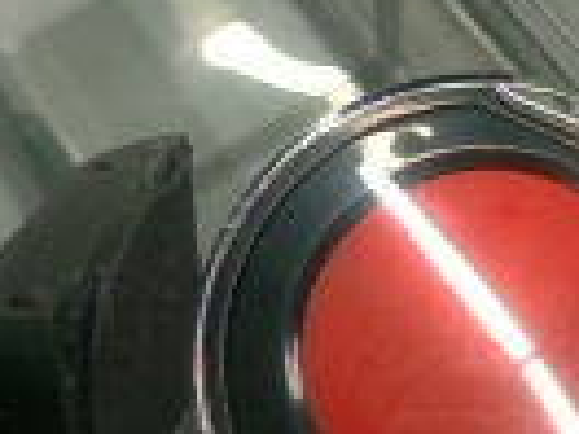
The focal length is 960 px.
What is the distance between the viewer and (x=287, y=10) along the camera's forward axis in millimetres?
194

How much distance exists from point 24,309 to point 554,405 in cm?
4.6

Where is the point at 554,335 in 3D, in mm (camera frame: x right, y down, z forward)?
(25, 11, 86)

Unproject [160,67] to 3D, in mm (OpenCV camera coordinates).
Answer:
(-24, -29, 191)

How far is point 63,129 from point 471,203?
0.114 metres

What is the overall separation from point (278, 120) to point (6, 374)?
0.394ft

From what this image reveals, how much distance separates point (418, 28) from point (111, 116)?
6.2 cm

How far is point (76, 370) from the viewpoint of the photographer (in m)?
0.071

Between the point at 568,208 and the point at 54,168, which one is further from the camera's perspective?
the point at 54,168

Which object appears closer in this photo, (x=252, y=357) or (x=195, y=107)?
(x=252, y=357)

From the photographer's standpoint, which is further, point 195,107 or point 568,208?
point 195,107

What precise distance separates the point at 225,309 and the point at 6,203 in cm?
10.2

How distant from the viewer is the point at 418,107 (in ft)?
0.311

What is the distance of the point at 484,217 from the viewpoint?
0.091 metres

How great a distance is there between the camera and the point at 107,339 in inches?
2.94

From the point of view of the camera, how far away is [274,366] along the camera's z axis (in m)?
0.089

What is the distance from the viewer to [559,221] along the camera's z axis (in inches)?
3.55

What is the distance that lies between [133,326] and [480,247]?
33 millimetres

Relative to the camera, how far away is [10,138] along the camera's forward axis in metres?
0.188

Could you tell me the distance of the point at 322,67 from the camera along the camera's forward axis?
7.37 inches

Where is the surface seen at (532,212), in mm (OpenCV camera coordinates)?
(24, 0, 91)
